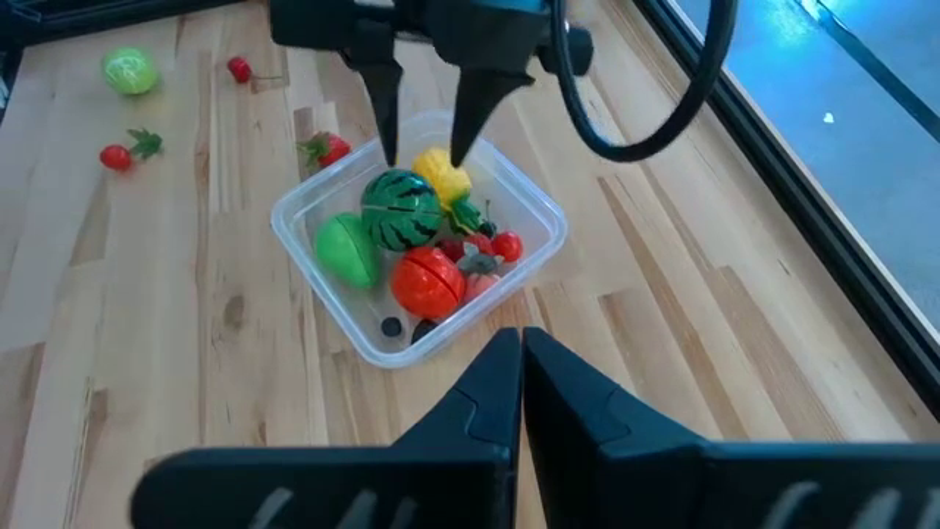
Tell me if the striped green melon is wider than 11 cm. No
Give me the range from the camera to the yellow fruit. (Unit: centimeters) 39.0 cm
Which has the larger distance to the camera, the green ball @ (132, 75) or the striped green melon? The green ball
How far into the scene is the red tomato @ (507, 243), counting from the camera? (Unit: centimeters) 38.8 cm
